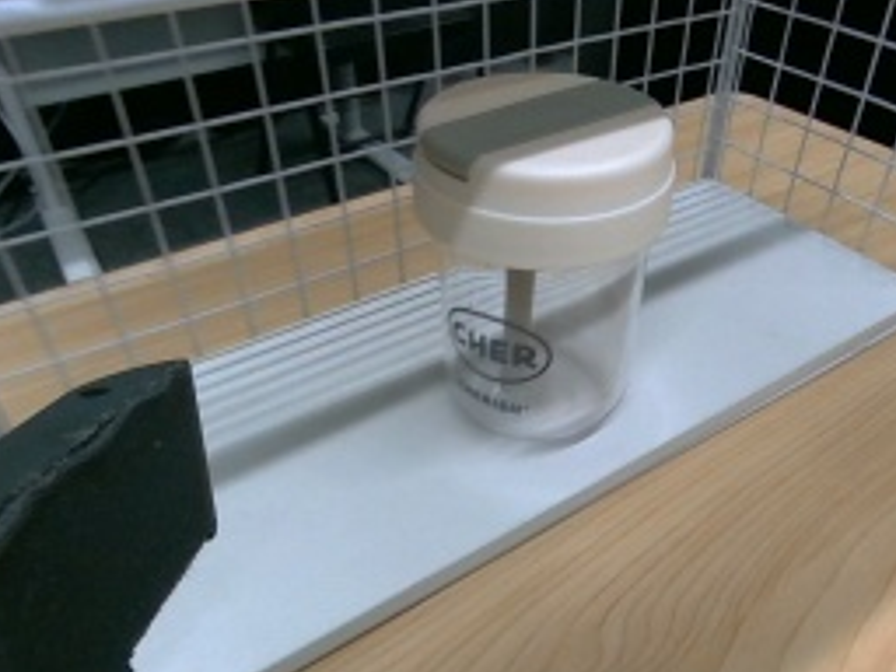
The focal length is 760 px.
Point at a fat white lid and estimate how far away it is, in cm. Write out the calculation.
Location: (547, 148)
Opposite edges: (418, 171), (673, 171)
Apparent size = 673 − 418 = 255 px
Actual size ≈ 7.6 cm
Distance = focal length × actual size ÷ apparent size = 760 × 7.6 ÷ 255 = 22.7 cm
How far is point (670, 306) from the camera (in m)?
0.36
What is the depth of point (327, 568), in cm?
24.3
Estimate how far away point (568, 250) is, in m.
0.22
